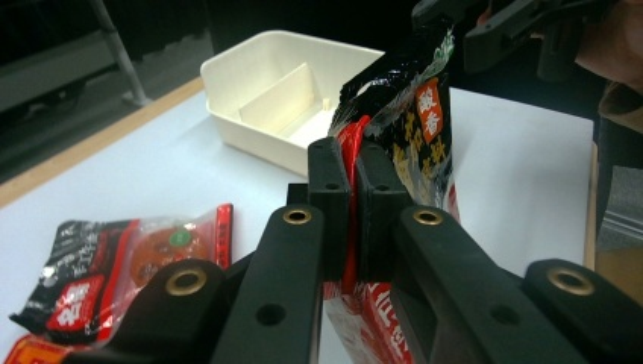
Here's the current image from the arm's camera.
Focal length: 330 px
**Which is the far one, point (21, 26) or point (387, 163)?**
point (21, 26)

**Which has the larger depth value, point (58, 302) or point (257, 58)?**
point (257, 58)

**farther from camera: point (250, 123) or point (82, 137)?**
point (82, 137)

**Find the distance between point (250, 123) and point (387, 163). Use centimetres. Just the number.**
29.2

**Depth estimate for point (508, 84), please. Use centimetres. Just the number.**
51.1

